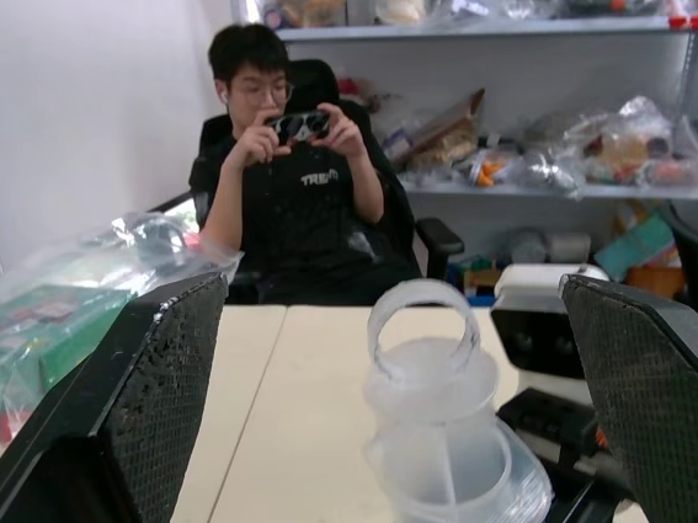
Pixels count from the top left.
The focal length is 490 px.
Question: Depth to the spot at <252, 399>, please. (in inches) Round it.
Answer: 20 in

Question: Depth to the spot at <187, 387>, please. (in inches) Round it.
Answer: 3 in

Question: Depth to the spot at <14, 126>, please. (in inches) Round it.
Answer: 34 in

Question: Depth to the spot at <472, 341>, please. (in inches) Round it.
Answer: 5 in

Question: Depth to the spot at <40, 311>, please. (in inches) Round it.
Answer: 20 in

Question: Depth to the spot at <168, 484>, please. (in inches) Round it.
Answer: 3 in

